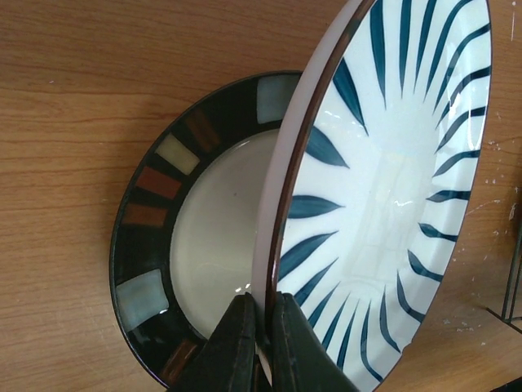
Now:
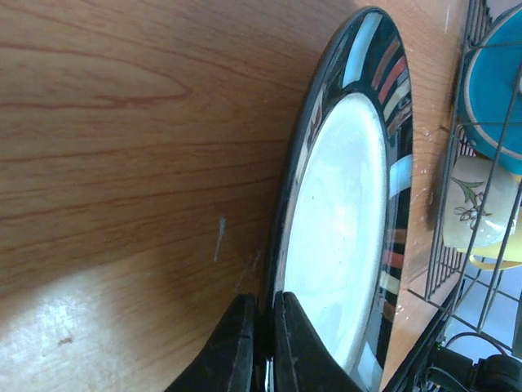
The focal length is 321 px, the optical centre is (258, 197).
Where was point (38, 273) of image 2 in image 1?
[120, 198]
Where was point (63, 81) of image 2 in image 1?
[136, 107]
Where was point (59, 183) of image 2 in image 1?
[132, 155]
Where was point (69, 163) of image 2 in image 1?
[137, 146]
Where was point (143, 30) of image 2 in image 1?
[177, 80]
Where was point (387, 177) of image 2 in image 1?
hidden
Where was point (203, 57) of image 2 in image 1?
[215, 90]
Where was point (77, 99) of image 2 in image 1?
[142, 116]
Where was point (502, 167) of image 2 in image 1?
out of view
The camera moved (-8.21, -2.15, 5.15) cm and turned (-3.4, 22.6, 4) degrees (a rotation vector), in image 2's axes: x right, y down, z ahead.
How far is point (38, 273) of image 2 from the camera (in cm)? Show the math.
Same point in image 1: (120, 198)
Lens distortion: small
Corrected for the turn = (120, 198) rotated by (3.4, -22.6, -4) degrees = (-73, 194)
Disparity in x = -73 - 38 = -111 px
Pixels from centre = -73 - 258 = -331 px
Depth = (focal length × move right - pixels from centre × move ahead) / disparity = (321 × (-8.21) - (-331) × 5.15) / (-111) = (-2635.41 - (-1704.65)) / (-111) = -930.76 / (-111) = 8.4 cm
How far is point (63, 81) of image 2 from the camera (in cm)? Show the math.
Same point in image 1: (136, 107)
Lens distortion: small
Corrected for the turn = (136, 107) rotated by (3.4, -22.6, -4) degrees = (-61, 73)
Disparity in x = -61 - 63 = -124 px
Pixels from centre = -61 - 258 = -319 px
Depth = (focal length × move right - pixels from centre × move ahead) / disparity = (321 × (-8.21) - (-319) × 5.15) / (-124) = (-2635.41 - (-1642.85)) / (-124) = -992.56 / (-124) = 8.0 cm
